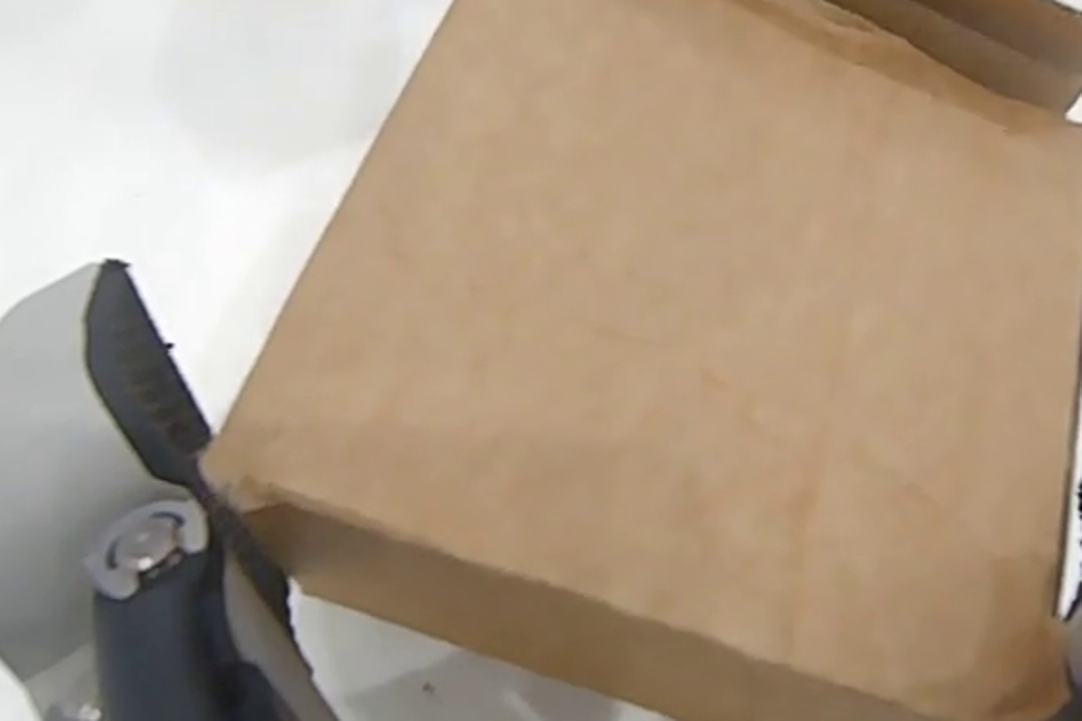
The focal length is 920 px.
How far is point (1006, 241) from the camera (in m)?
0.11
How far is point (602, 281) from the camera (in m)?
0.09
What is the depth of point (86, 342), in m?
0.09
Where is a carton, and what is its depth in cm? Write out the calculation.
Pixel: (695, 231)
Edges: (378, 136), (1072, 481)
Apparent size = √((1072 - 378)² + (481 - 136)²) = 775 px
Physical size ≈ 8.2 cm
Depth = focal length · physical size / apparent size = 920 · 8.2 / 775 = 9.7 cm
